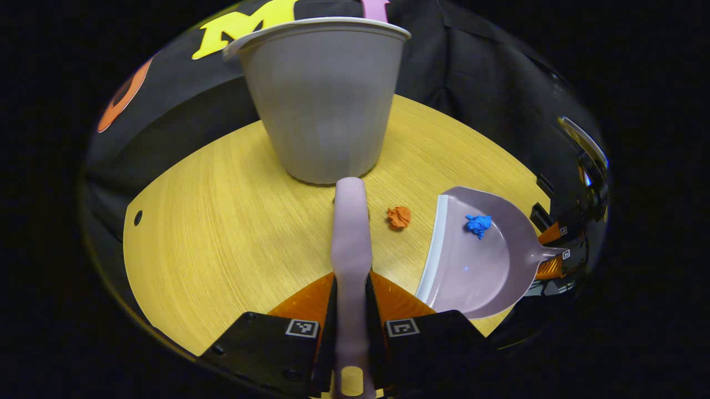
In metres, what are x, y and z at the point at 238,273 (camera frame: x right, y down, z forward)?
(-0.162, 0.115, 0.187)

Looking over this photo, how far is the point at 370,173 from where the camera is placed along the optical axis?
11.61 inches

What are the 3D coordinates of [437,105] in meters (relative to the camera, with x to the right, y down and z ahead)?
(0.506, -0.662, 0.824)

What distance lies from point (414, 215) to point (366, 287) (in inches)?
6.29

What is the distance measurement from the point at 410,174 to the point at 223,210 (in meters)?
0.344

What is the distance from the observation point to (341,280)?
124 millimetres

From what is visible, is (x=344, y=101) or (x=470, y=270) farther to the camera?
(x=470, y=270)

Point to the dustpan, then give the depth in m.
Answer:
(477,271), 0.190 m

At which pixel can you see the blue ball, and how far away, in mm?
[478,224], 219 mm

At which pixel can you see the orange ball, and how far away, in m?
(399,217), 0.231 m

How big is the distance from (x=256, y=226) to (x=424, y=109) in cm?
65.2

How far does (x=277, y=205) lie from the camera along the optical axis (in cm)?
26.0

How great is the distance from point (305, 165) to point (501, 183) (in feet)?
1.388

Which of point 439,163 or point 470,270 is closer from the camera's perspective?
point 470,270

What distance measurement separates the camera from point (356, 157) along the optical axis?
234mm

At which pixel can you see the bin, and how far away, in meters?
(324, 100), 0.145 meters

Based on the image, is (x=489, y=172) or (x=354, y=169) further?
(x=489, y=172)

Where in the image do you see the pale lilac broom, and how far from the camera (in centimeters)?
(350, 244), 14.3 centimeters

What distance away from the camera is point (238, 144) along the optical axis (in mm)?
376

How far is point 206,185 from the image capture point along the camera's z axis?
0.285 meters

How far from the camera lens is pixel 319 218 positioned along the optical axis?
248mm

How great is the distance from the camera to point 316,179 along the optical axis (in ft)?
0.867
